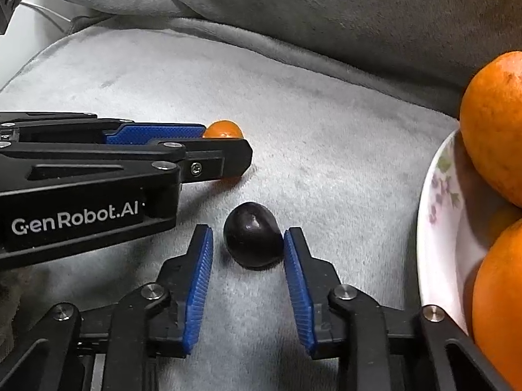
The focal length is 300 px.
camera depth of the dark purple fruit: 11.3 centimeters
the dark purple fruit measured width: 2.3 centimeters
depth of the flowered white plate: 9.4 centimeters
